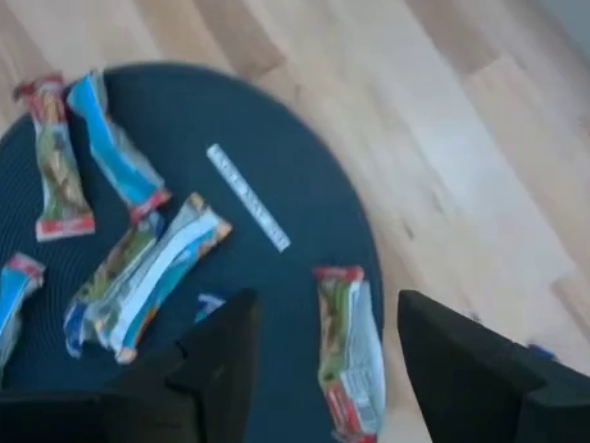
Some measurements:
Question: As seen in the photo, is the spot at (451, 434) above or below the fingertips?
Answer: below

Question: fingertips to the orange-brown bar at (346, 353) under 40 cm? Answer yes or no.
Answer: yes

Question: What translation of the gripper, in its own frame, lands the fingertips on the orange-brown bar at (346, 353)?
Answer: right: 2.7 cm, down: 11.5 cm, forward: 13.6 cm

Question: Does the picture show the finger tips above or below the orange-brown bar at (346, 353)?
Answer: above

